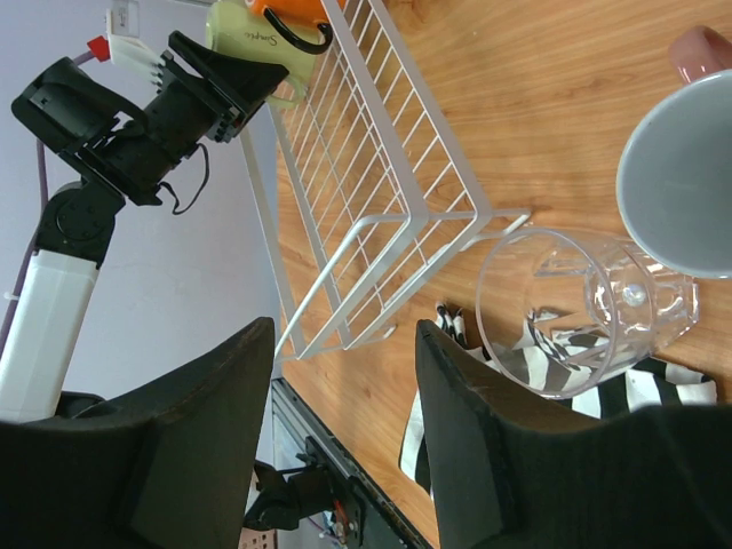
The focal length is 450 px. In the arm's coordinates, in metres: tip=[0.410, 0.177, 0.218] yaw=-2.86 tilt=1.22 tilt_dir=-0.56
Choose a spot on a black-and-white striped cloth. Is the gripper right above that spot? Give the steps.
Black-and-white striped cloth: pixel (654, 382)
Where the gripper would land: (652, 293)
Gap right in the image: about 0.001 m
Gap up in the image: about -0.050 m
Image right, in the arm's axes = (cos(yaw), sin(yaw)) = (cos(-2.86), sin(-2.86)) = (-0.961, -0.278)
Image up, in the arm's axes = (-sin(yaw), cos(yaw)) = (0.278, -0.961)
Move = gap right * image right + gap up * image up = 0.001 * (-0.961, -0.278) + (-0.050) * (0.278, -0.961) = (-0.015, 0.048) m
Goal = tip + move = (0.410, 0.177) + (-0.015, 0.048) = (0.395, 0.225) m
Distance to move = sqrt((-0.015)^2 + 0.048^2) = 0.050 m
Lined up (within 0.02 m)? 0.050 >= 0.02, so no
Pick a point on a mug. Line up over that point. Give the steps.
Mug: pixel (675, 170)
Where the gripper would land: (652, 293)
Gap right in the image: about 0.032 m
Gap up in the image: about 0.058 m
Image right, in the arm's axes = (cos(yaw), sin(yaw)) = (cos(-2.86), sin(-2.86)) = (-0.961, -0.278)
Image up, in the arm's axes = (-sin(yaw), cos(yaw)) = (0.278, -0.961)
Move = gap right * image right + gap up * image up = 0.032 * (-0.961, -0.278) + 0.058 * (0.278, -0.961) = (-0.015, -0.065) m
Goal = tip + move = (0.410, 0.177) + (-0.015, -0.065) = (0.395, 0.112) m
Distance to move = sqrt((-0.015)^2 + (-0.065)^2) = 0.067 m
Lined up before the move (within 0.02 m)? 0.067 >= 0.02, so no
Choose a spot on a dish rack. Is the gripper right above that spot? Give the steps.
Dish rack: pixel (364, 137)
Where the gripper would land: (652, 293)
Gap right in the image: about -0.297 m
Gap up in the image: about 0.134 m
Image right, in the arm's axes = (cos(yaw), sin(yaw)) = (cos(-2.86), sin(-2.86)) = (-0.961, -0.278)
Image up, in the arm's axes = (-sin(yaw), cos(yaw)) = (0.278, -0.961)
Move = gap right * image right + gap up * image up = -0.297 * (-0.961, -0.278) + 0.134 * (0.278, -0.961) = (0.323, -0.046) m
Goal = tip + move = (0.410, 0.177) + (0.323, -0.046) = (0.733, 0.131) m
Distance to move = sqrt(0.323^2 + (-0.046)^2) = 0.326 m
Lined up (within 0.02 m)? 0.326 >= 0.02, so no
